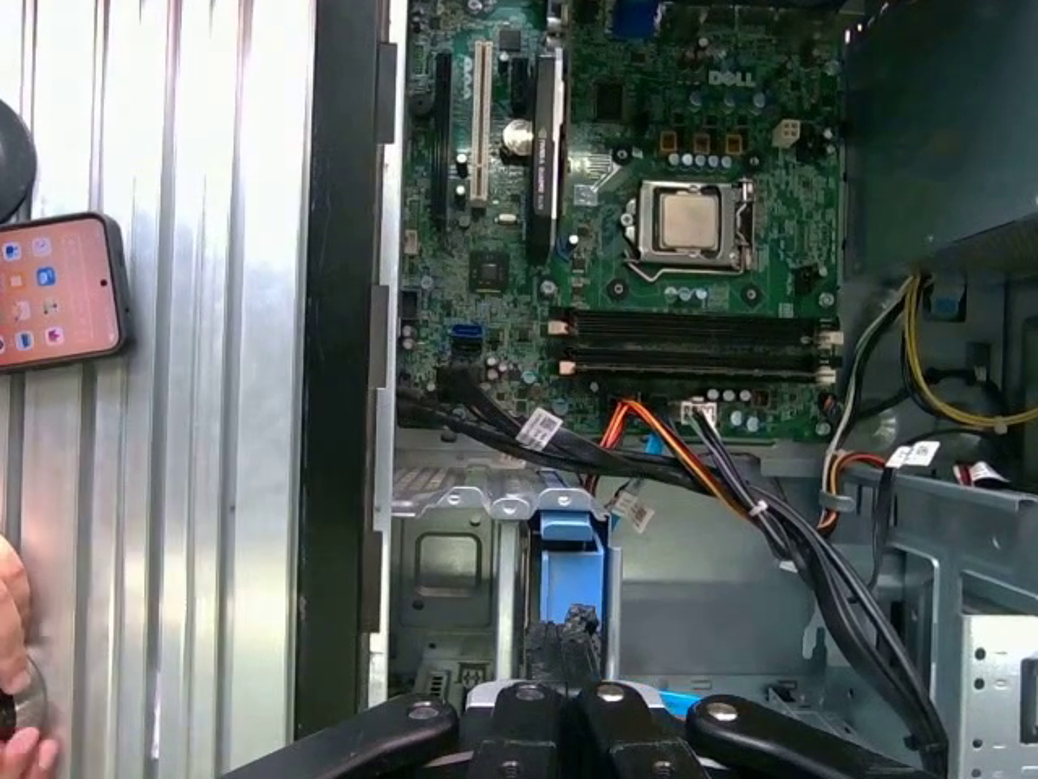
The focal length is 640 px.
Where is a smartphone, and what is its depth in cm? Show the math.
Location: (62, 266)
Opposite edges: (49, 218), (68, 362)
Span in the image = √((68 - 49)² + (362 - 218)²) = 145 px
Real span ≈ 7.9 cm
Depth = focal length × real span / span in the image = 640 × 7.9 / 145 = 34.9 cm
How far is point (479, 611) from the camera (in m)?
0.36
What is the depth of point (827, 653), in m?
0.32
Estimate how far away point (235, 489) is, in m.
0.36
